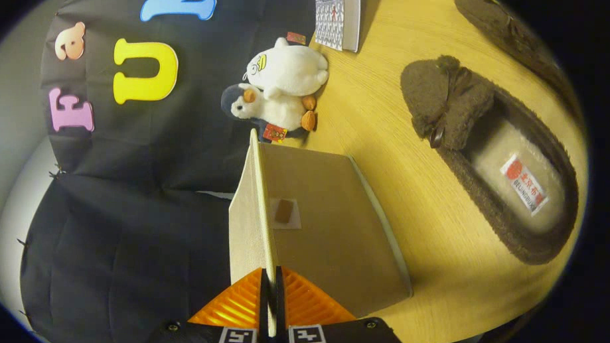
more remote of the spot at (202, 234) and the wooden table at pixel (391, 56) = the spot at (202, 234)
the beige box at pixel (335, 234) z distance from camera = 21cm
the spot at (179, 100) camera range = 71cm
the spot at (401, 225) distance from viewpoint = 25cm
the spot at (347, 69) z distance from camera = 38cm
